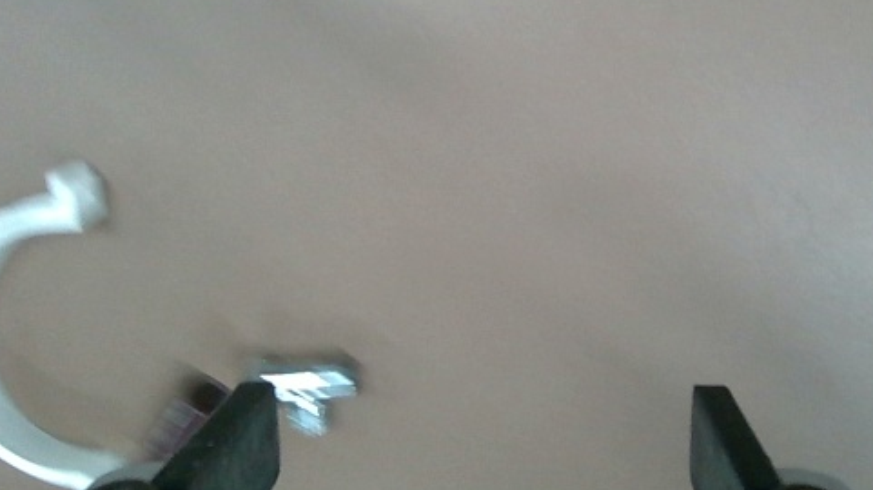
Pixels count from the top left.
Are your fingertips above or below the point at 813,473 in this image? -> Above.
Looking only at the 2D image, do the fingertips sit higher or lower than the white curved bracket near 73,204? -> Lower.
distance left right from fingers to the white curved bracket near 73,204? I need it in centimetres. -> Left 23.5 cm.
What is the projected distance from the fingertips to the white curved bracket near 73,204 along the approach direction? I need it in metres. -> 0.214 m.
